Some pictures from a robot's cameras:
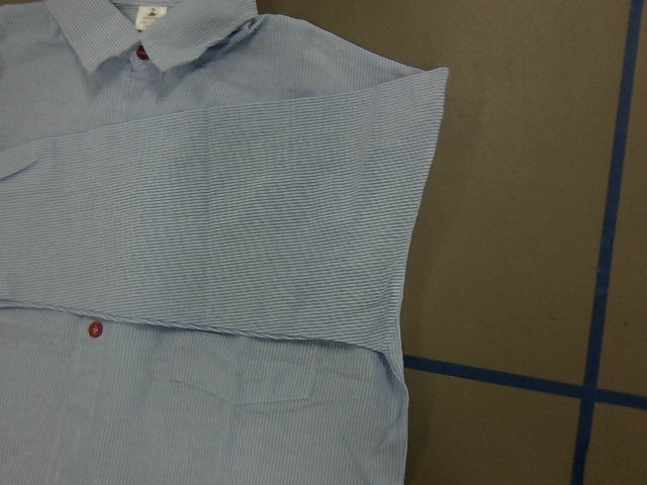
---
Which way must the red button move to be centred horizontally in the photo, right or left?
right

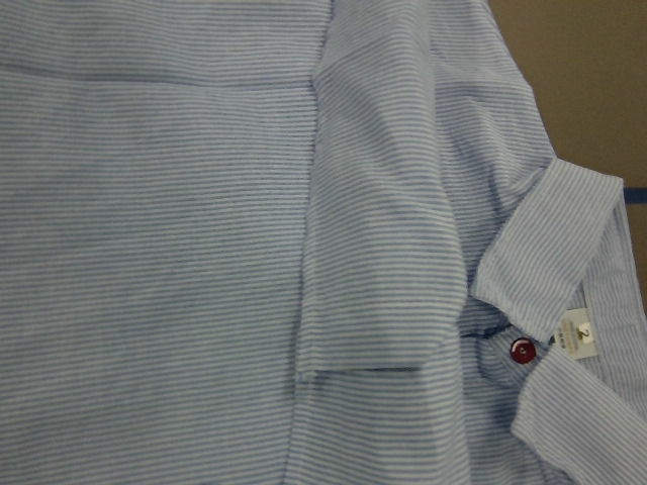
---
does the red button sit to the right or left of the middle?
right

